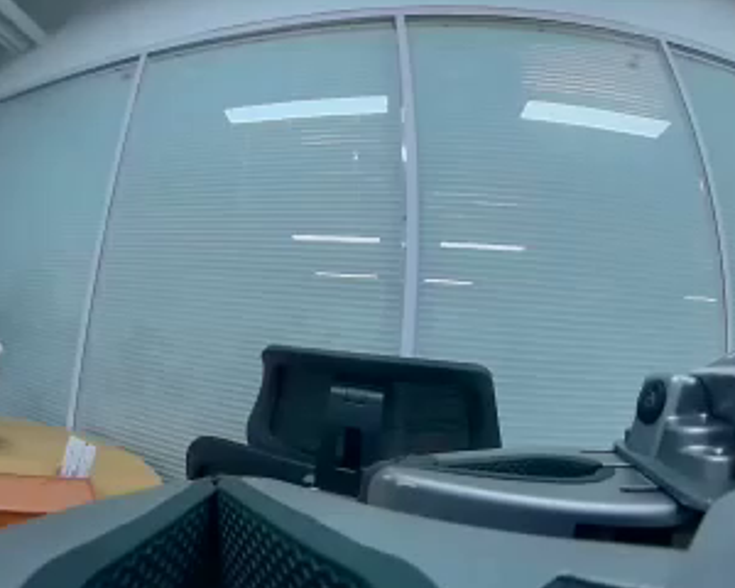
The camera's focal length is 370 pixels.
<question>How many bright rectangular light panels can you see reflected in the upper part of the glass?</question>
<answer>I can see two bright rectangular light panels reflected there.</answer>
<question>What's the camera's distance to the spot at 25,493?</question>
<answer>~0.42m</answer>
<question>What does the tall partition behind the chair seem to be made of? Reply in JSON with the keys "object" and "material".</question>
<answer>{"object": "partition", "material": "glass"}</answer>
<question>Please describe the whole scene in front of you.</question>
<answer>I'm looking at what seems to be an office, with a black chair in front of a tall partition covered in fine horizontal lines. At the lower left is part of a rounded, wood-coloured tabletop with something orange and a small white item by it. Grey and dark machine-like parts, some with a mesh texture, fill the bottom and lower right of my view.</answer>
